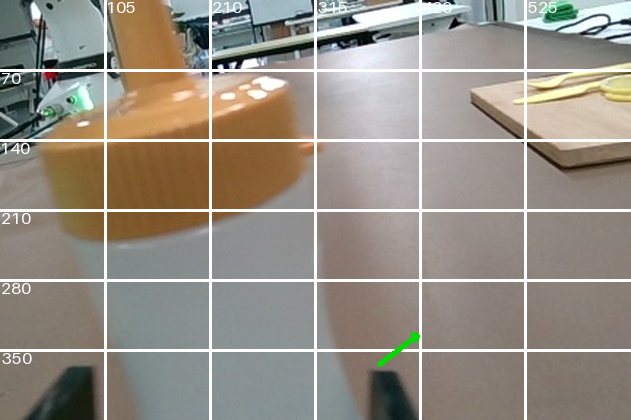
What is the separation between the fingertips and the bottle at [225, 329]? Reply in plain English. Roughly 7.7 centimeters.
